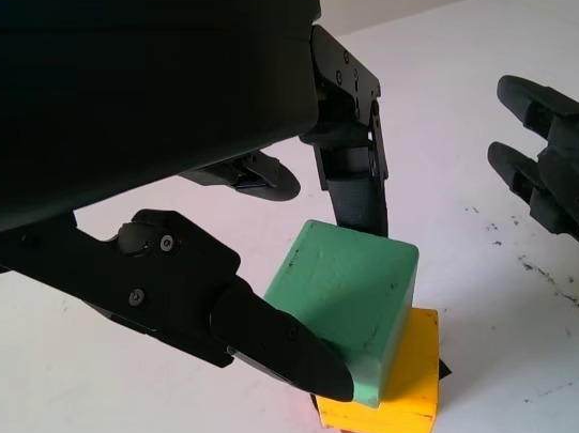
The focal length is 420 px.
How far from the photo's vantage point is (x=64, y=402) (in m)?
0.28

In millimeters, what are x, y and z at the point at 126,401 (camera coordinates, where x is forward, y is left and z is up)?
(277, 109, -124)

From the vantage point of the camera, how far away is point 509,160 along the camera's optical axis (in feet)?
1.01

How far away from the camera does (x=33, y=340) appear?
320 millimetres

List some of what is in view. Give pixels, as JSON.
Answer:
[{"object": "green block", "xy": [353, 293]}, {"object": "yellow block", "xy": [394, 389]}]

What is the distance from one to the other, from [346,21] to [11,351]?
1.821 ft

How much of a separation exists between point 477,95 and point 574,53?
140 millimetres

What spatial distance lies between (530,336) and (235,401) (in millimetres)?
190

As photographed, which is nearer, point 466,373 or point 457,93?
point 466,373

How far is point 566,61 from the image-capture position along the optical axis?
46.9 cm

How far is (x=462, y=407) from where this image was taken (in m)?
0.24

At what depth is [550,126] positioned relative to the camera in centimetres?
27.1

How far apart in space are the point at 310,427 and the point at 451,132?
295 millimetres

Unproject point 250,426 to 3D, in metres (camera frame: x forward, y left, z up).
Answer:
(0.252, 0.023, -0.127)

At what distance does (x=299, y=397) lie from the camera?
25.8cm

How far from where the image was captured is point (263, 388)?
266mm

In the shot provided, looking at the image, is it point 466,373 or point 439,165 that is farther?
point 439,165
